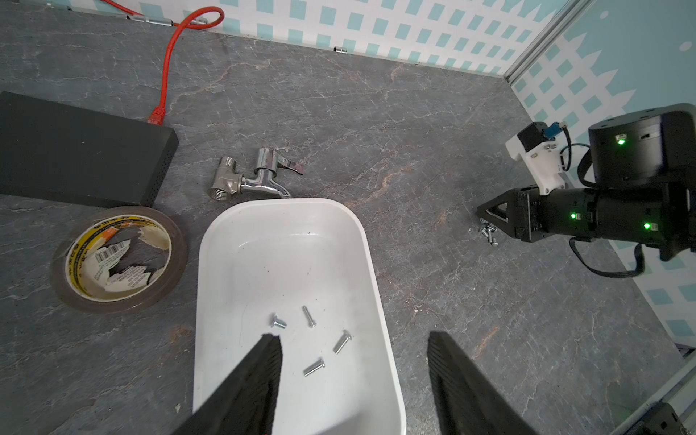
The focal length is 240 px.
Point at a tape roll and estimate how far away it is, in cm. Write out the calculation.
Location: (73, 286)
Endpoints: (118, 207), (118, 313)
Apparent span = 313 - 207 = 106 px
Real span ≈ 9.8 cm
Distance from the camera = focal length × real span / apparent span = 240 × 9.8 / 106 = 22.2 cm
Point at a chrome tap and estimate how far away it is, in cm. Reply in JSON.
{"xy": [230, 183], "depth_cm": 29.5}
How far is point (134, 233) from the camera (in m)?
0.260
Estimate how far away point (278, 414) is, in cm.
23.4
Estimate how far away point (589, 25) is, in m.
0.613
